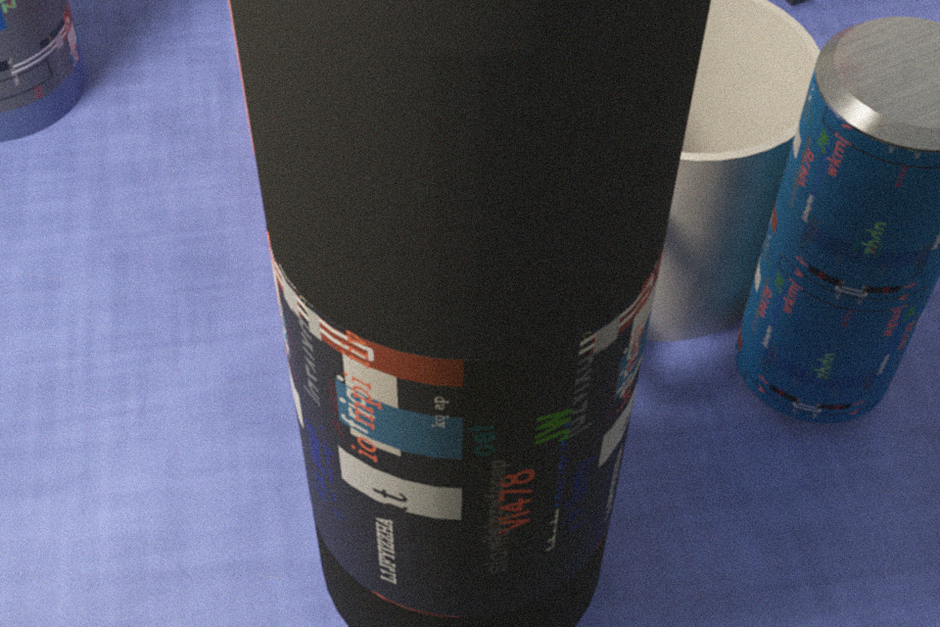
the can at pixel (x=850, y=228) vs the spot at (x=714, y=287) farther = spot at (x=714, y=287)
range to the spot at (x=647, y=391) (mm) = 441
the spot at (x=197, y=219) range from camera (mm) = 488
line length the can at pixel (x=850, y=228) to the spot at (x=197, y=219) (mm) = 247
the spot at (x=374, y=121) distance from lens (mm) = 210
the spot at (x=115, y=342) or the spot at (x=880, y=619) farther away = spot at (x=115, y=342)
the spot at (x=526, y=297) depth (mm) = 242
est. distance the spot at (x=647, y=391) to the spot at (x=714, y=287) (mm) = 42
